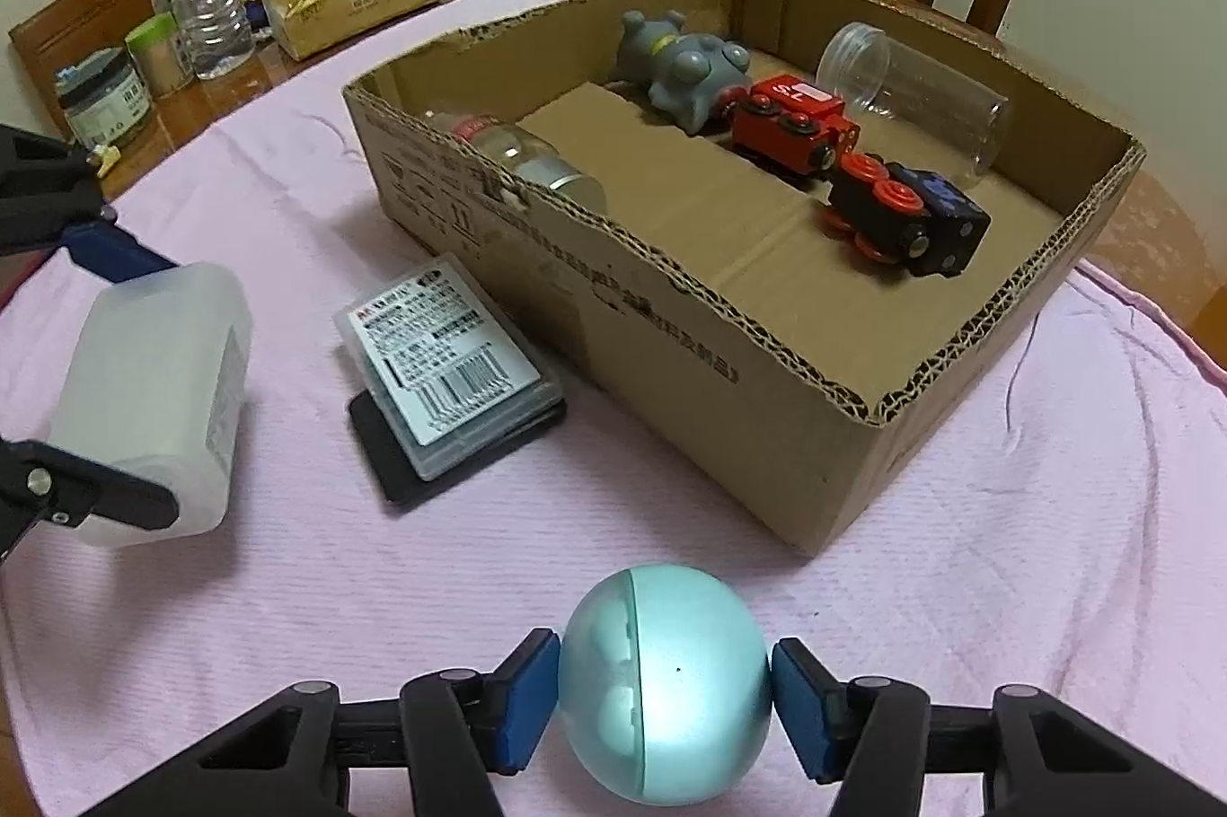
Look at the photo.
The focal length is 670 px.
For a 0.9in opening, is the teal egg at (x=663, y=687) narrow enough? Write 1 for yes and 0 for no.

0

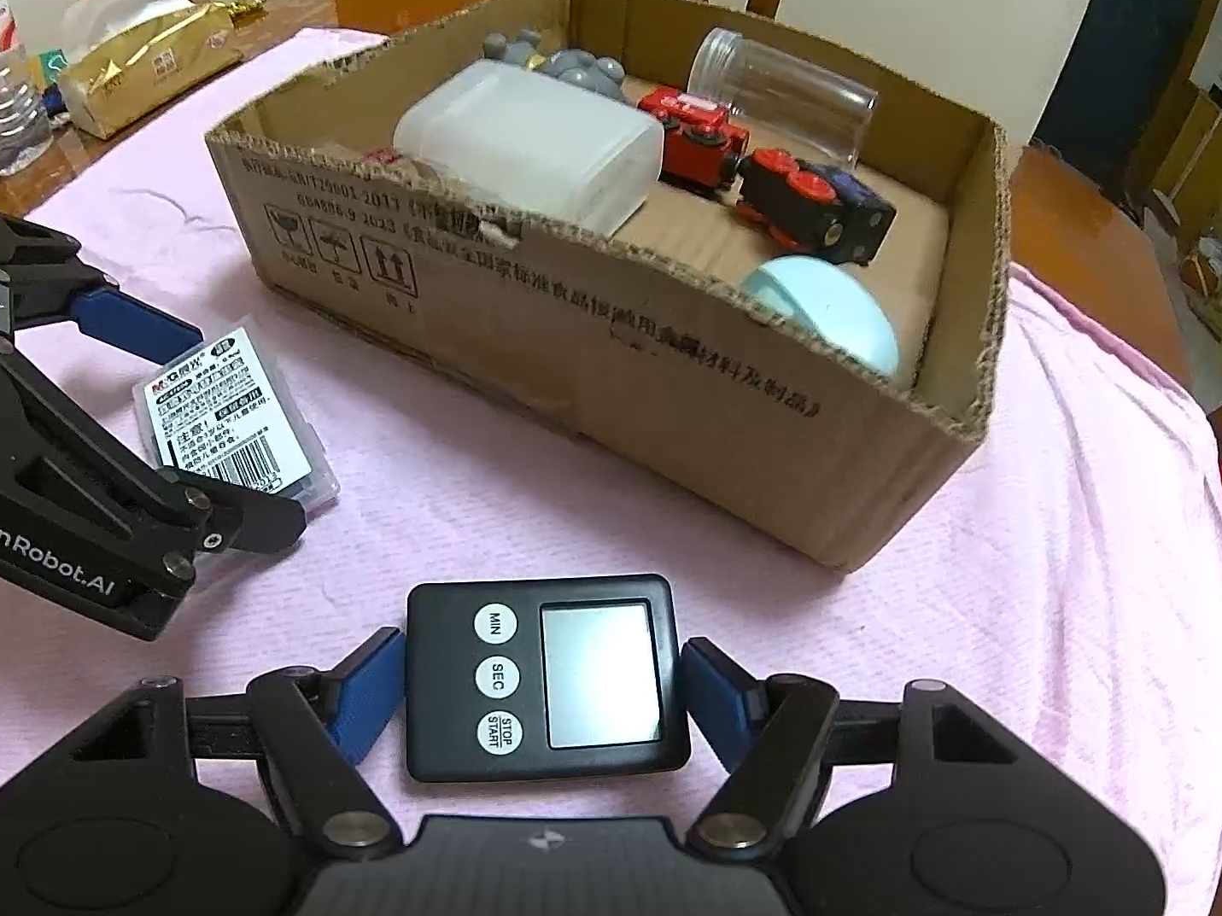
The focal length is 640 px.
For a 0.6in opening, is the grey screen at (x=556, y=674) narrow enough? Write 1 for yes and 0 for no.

0

